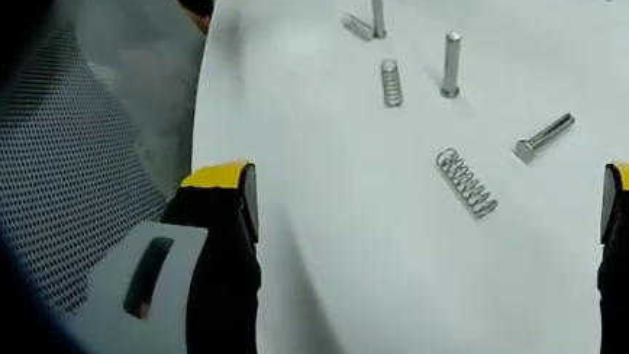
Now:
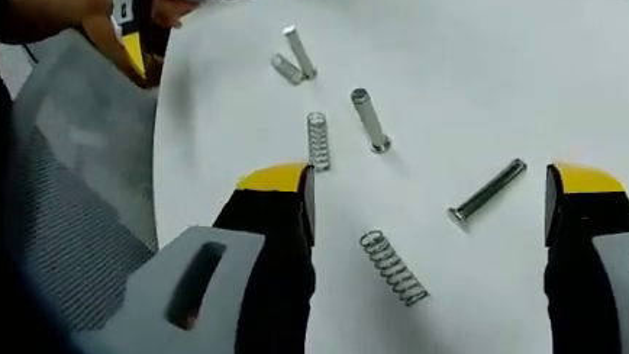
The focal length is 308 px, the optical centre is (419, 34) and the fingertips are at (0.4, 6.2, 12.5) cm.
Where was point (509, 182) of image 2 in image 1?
[562, 130]
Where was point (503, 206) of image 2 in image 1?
[557, 149]
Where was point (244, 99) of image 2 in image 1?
[311, 46]
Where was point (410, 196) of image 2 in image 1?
[479, 130]
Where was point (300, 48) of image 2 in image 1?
[379, 7]
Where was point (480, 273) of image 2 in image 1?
[541, 196]
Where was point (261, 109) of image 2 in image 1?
[330, 55]
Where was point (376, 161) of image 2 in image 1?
[445, 103]
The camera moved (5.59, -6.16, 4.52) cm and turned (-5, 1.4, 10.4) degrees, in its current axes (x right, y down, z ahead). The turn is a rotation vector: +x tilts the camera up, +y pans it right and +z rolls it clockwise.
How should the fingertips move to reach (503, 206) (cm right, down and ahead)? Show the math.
Match in image 1: (557, 149)
Lens distortion: too large to triangulate
Depth ≈ 16.6 cm
Right of the camera ≈ 5.3 cm
Down from the camera ≈ 10.8 cm
From the fingertips = (right, down, depth) - fingertips = (5.3, 10.8, 16.6) - (0.4, 6.2, 12.5) = (4.9, 4.6, 4.1) cm
Would the fingertips close on that exact spot? no
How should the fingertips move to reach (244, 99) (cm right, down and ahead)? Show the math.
Match in image 1: (311, 46)
Lens distortion: too large to triangulate
Depth ≈ 28.4 cm
Right of the camera ≈ -18.6 cm
Down from the camera ≈ 6.9 cm
From the fingertips = (right, down, depth) - fingertips = (-18.6, 6.9, 28.4) - (0.4, 6.2, 12.5) = (-19.0, 0.7, 15.9) cm
Would the fingertips close on that exact spot? no
